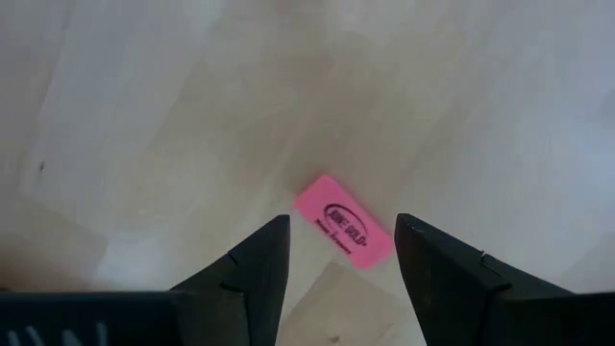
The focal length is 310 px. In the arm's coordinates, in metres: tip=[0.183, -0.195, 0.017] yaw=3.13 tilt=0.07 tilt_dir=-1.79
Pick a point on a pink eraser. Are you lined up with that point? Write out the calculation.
Pink eraser: at (343, 234)
Where the gripper would land: (333, 206)
Gap right in the picture: about 0.004 m
Gap up in the picture: about -0.012 m
Picture right, in the arm's axes = (cos(yaw), sin(yaw)) = (cos(3.13), sin(3.13)) = (-1.000, 0.012)
Picture up, in the arm's axes = (-sin(yaw), cos(yaw)) = (-0.012, -1.000)
Move = gap right * picture right + gap up * picture up = 0.004 * (-1.000, 0.012) + (-0.012) * (-0.012, -1.000) = (-0.004, 0.012) m
Target = tip + move = (0.183, -0.195) + (-0.004, 0.012) = (0.179, -0.183) m
Distance to move = sqrt((-0.004)^2 + 0.012^2) = 0.013 m
Lined up (within 0.02 m)? 0.013 < 0.02, so yes
